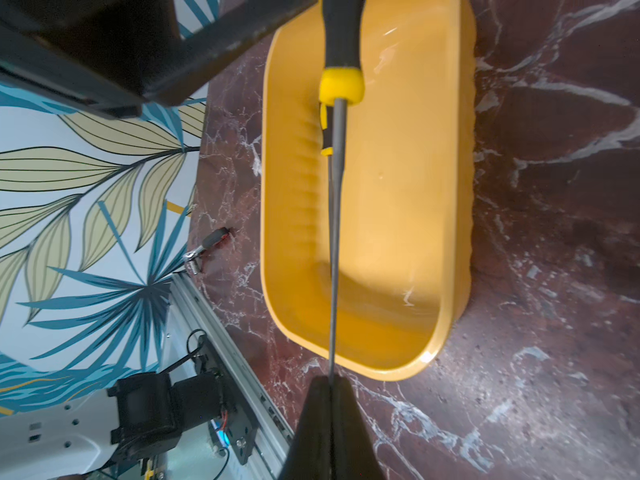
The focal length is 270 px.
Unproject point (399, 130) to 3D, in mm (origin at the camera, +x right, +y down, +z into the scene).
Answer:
(63, -81, 209)

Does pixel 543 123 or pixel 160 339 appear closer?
pixel 543 123

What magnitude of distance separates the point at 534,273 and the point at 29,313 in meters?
0.748

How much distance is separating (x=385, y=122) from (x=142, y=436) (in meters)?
0.410

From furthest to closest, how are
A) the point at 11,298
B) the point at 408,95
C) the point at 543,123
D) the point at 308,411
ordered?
1. the point at 11,298
2. the point at 408,95
3. the point at 543,123
4. the point at 308,411

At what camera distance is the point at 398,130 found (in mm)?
210

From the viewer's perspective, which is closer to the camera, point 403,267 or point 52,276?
point 403,267

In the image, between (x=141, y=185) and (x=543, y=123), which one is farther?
(x=141, y=185)

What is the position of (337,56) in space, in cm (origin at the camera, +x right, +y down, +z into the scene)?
(0.5, -4.4, 6.8)

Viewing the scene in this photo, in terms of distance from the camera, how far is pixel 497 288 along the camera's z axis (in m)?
0.166

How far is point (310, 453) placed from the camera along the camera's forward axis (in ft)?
0.206

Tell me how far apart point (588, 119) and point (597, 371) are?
0.121 meters

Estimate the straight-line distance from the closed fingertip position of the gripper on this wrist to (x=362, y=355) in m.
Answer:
0.079

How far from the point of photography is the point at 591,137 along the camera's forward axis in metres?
0.134

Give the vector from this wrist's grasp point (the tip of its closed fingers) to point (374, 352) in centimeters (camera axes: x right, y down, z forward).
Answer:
(3.1, 1.7, 7.5)

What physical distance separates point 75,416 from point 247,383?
0.183m

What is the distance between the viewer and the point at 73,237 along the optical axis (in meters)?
0.506

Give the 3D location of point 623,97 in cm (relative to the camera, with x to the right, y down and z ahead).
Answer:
(14.9, -6.5, 12.6)

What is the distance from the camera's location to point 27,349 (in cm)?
52.2

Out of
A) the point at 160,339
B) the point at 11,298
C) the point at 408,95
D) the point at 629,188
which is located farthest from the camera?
the point at 160,339

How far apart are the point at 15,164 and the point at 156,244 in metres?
0.238

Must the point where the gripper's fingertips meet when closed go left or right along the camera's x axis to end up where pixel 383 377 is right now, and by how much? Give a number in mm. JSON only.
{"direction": "right", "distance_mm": 32}

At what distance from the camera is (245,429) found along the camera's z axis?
37.8cm

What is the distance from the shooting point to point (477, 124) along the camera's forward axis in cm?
17.3

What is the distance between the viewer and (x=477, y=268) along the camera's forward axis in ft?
0.570

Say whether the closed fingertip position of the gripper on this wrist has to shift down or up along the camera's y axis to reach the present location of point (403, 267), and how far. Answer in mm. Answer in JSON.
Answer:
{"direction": "up", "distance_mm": 30}

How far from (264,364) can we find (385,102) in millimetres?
321
